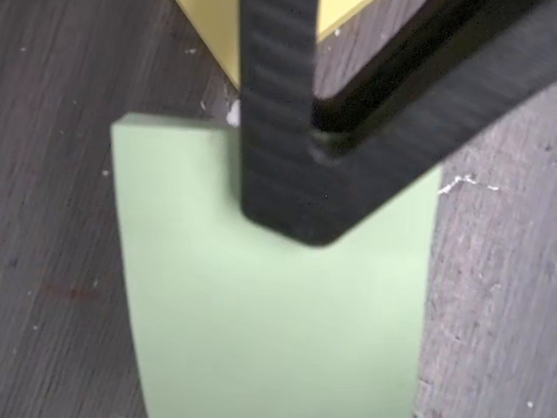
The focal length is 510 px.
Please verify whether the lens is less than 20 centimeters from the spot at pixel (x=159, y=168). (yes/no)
yes
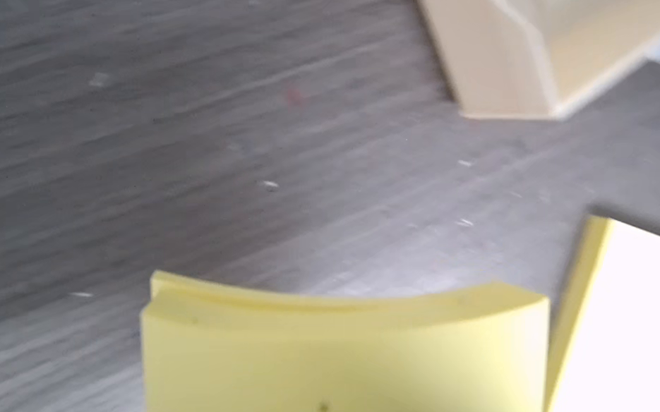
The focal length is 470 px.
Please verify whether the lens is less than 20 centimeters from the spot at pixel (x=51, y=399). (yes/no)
yes
